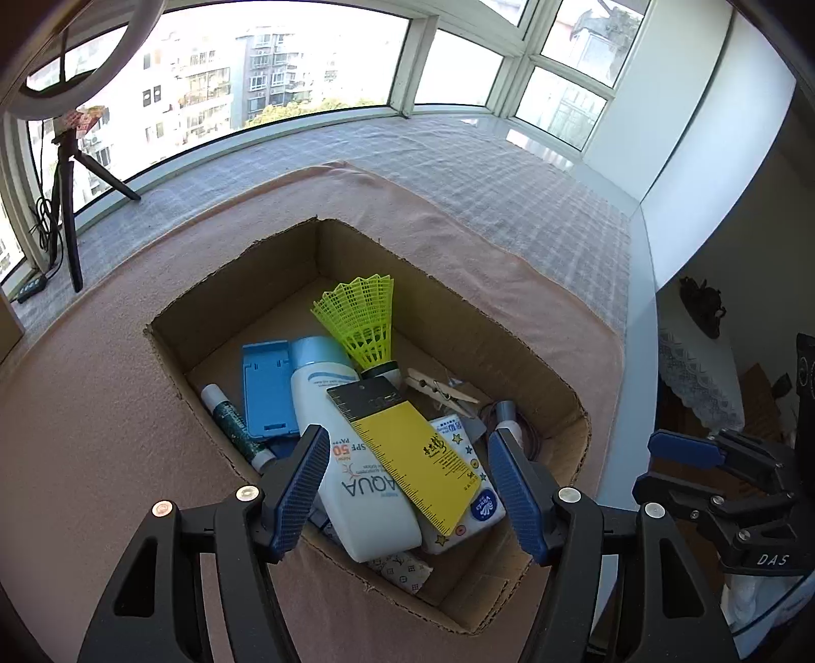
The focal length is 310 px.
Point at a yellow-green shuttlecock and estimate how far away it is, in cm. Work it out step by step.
Location: (355, 311)
Edge pixels: (320, 320), (391, 322)
Apparent size = √((391 − 320)² + (322 − 320)²) = 71 px
Actual size ≈ 5.0 cm
Distance = focal length × actual size ÷ apparent size = 310 × 5.0 ÷ 71 = 21.8 cm
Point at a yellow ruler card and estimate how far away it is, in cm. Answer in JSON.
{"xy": [408, 447], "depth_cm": 16.4}
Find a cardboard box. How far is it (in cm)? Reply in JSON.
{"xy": [259, 298], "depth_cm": 23.0}
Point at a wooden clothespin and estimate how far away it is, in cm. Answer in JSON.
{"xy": [437, 390], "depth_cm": 22.5}
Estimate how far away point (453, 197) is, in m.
0.450
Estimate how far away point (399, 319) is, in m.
0.257
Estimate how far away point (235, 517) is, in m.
0.061
